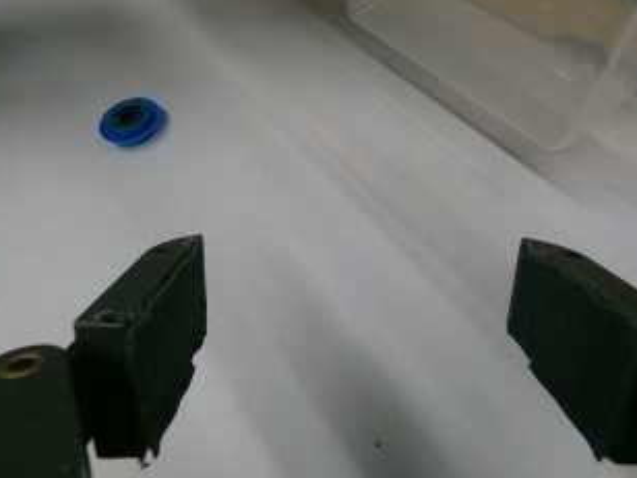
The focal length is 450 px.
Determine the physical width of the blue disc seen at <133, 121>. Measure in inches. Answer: 1.0in.
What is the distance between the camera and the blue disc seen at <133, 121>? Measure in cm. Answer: 21.2cm.
